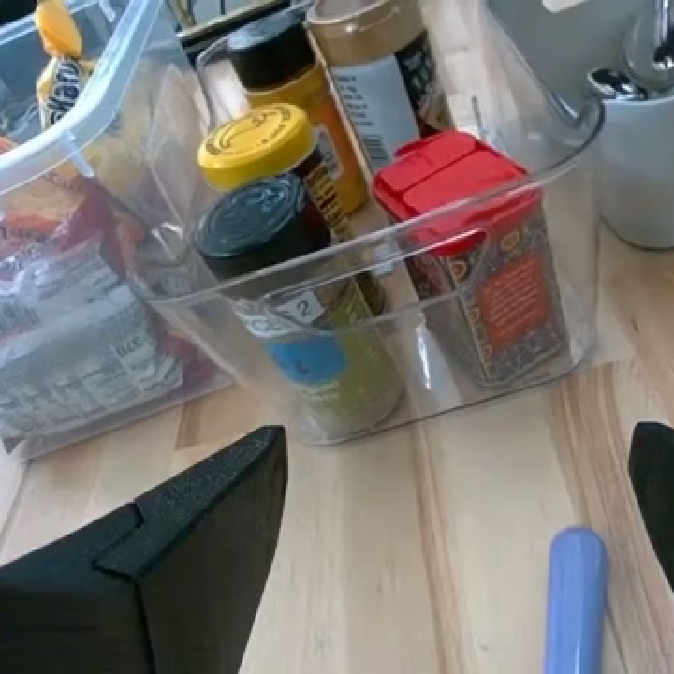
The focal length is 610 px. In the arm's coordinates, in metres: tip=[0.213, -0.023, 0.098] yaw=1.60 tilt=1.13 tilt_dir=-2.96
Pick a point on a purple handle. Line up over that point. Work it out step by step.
Purple handle: at (577, 600)
Spot straight below the gripper: (544, 639)
Gap right in the image ≈ 0.012 m
Gap up in the image ≈ 0.009 m
Image right, in the arm's axes = (cos(yaw), sin(yaw)) = (cos(1.60), sin(1.60)) = (-0.029, 1.000)
Image up, in the arm's axes = (-sin(yaw), cos(yaw)) = (-1.000, -0.029)
Move = gap right * image right + gap up * image up = 0.012 * (-0.029, 1.000) + 0.009 * (-1.000, -0.029) = (-0.009, 0.012) m
Goal = tip + move = (0.213, -0.023) + (-0.009, 0.012) = (0.204, -0.011) m
Length of the move = sqrt((-0.009)^2 + 0.012^2) = 0.015 m
Lined up before moving (within 0.02 m)? 0.015 < 0.02, so yes
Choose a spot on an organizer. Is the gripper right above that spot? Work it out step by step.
Organizer: at (425, 352)
Spot straight below the gripper: (544, 639)
Gap right in the image ≈ -0.027 m
Gap up in the image ≈ 0.099 m
Image right, in the arm's axes = (cos(yaw), sin(yaw)) = (cos(1.60), sin(1.60)) = (-0.029, 1.000)
Image up, in the arm's axes = (-sin(yaw), cos(yaw)) = (-1.000, -0.029)
Move = gap right * image right + gap up * image up = -0.027 * (-0.029, 1.000) + 0.099 * (-1.000, -0.029) = (-0.098, -0.030) m
Goal = tip + move = (0.213, -0.023) + (-0.098, -0.030) = (0.115, -0.053) m
Length of the move = sqrt((-0.098)^2 + (-0.030)^2) = 0.102 m
Lined up (within 0.02 m)? 0.102 >= 0.02, so no
